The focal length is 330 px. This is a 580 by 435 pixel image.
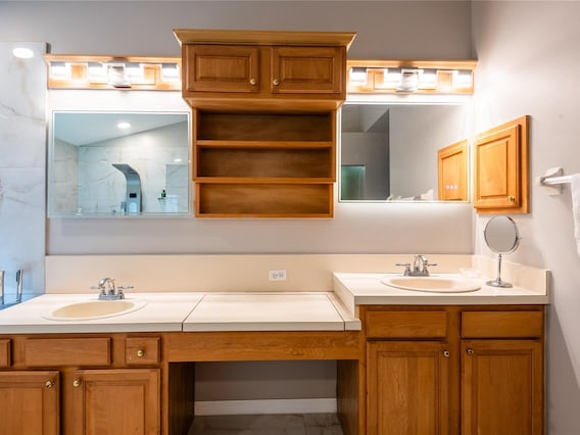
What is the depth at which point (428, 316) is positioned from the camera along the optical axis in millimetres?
1590

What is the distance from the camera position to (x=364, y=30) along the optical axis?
7.10ft

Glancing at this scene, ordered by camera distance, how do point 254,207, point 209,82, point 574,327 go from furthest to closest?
point 254,207, point 209,82, point 574,327

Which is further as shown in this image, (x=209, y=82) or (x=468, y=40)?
(x=468, y=40)

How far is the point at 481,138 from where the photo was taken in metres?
2.03

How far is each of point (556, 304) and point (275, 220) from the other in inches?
58.9

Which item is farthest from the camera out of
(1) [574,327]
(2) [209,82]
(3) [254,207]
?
(3) [254,207]

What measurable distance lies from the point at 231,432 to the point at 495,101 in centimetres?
249

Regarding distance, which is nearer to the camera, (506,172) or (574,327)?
(574,327)

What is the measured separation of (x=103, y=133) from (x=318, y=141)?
134 centimetres

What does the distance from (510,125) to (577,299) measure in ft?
3.01

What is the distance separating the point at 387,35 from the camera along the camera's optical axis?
217 centimetres

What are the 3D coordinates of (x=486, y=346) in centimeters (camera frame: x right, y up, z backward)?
(93, -61, -158)

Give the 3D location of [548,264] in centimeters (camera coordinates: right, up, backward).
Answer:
(122, -22, -158)

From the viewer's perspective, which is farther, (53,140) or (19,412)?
(53,140)

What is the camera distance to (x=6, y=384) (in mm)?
1460

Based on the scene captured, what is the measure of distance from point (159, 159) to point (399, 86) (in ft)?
5.20

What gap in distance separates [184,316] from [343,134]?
1.44 m

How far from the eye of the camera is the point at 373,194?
216cm

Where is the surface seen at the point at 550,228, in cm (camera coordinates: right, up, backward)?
(121, -5, -156)

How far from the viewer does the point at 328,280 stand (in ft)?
7.03

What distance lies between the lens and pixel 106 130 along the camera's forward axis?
2.06 meters

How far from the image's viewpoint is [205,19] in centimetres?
211
